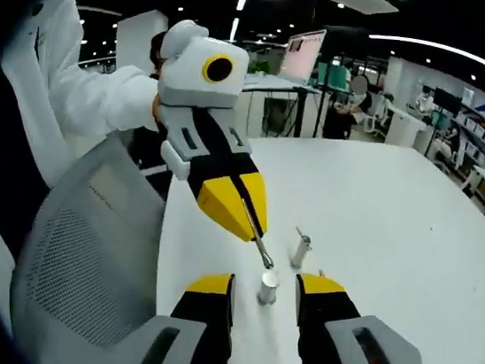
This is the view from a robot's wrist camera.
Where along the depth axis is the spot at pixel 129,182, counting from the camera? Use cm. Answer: Roughly 28.6 centimetres
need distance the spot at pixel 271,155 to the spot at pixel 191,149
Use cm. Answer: Roughly 40.5 centimetres
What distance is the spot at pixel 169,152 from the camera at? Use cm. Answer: Roughly 13.3 centimetres
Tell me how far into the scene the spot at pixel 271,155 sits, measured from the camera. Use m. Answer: Roughly 0.518 metres
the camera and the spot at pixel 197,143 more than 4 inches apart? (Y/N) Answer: Y
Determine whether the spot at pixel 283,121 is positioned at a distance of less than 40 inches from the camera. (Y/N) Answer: N
